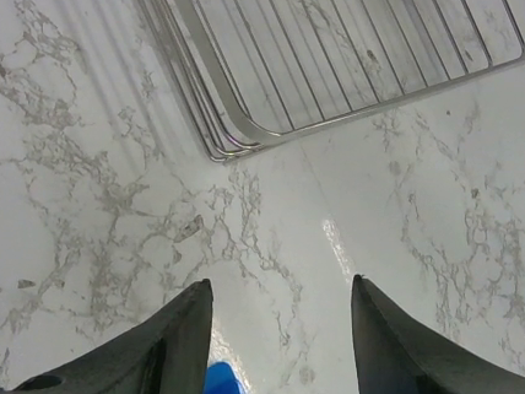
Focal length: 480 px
Question: how far from the rack at (293, 36) are the gripper tips right now
(in centimeters) Number only.
Answer: 31.4

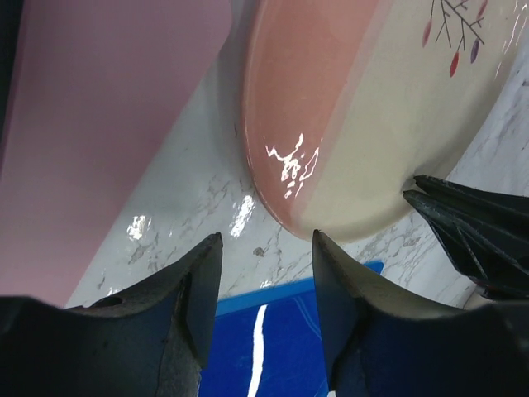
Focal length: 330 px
Question: how far from the plate at (368, 94) are the gripper tips right now
(in centimeters) Number only.
Answer: 9.5

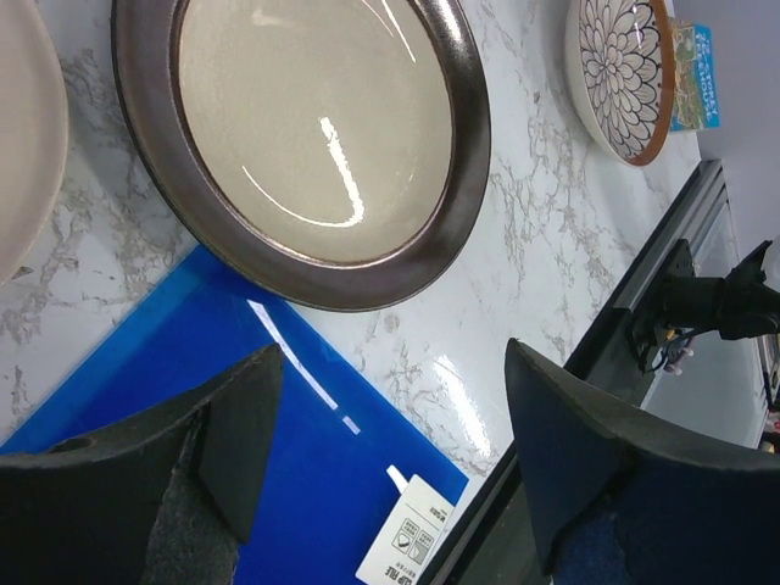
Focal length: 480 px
Question: how far from the plate at (312, 134) are the gripper tips right now
(in centimeters) Number only.
Answer: 16.9

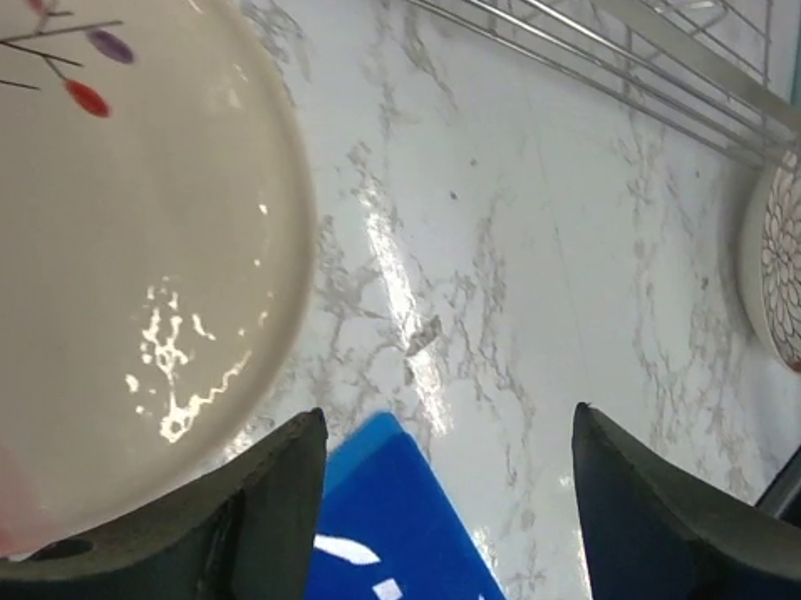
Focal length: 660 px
Question: how far from the plate at (111, 222) are the gripper tips right now
(in centimeters) Number only.
Answer: 14.9

